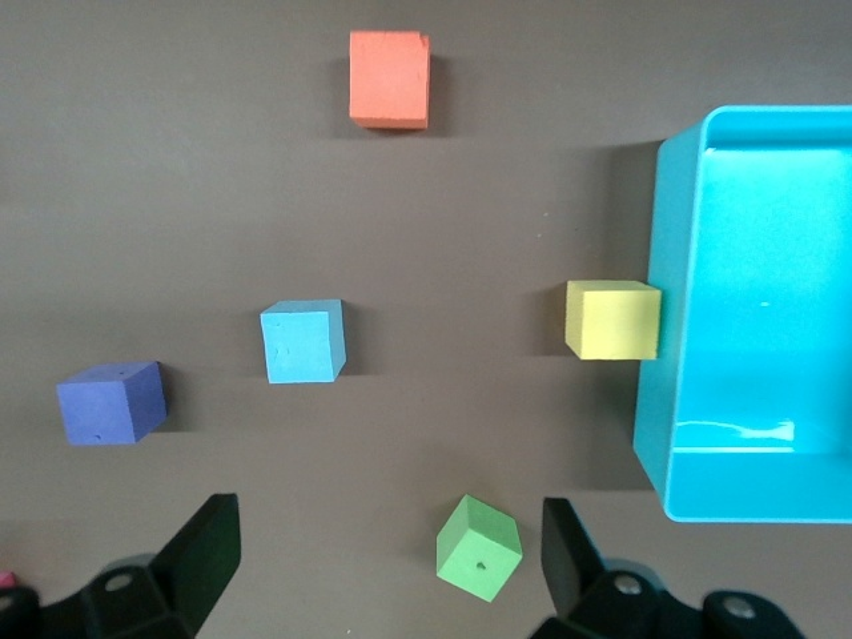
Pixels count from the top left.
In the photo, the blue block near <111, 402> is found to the left of the gripper.
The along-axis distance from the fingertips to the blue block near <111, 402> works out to 291 mm.
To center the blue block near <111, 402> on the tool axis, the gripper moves 270 mm left and 46 mm down.
